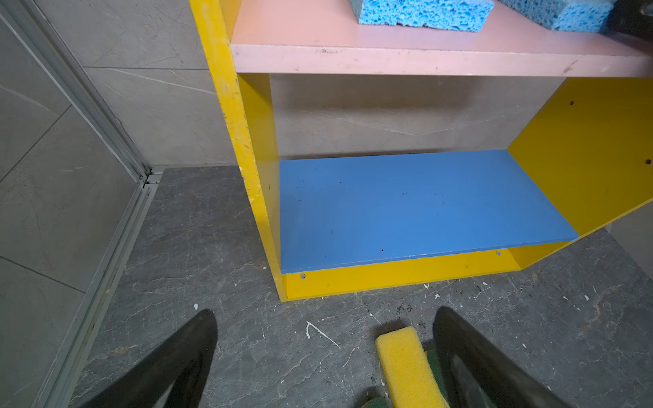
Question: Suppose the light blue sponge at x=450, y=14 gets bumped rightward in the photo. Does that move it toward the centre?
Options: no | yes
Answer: no

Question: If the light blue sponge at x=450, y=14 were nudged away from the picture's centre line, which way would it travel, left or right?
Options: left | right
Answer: right

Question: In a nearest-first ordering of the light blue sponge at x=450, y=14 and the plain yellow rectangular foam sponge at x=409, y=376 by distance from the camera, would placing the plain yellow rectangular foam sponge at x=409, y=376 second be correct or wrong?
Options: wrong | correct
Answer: correct

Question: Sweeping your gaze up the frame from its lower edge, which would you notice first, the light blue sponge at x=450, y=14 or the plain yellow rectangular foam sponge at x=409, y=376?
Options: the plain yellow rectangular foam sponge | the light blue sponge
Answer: the plain yellow rectangular foam sponge

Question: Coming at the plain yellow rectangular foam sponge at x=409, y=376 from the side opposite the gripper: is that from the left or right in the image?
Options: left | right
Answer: right

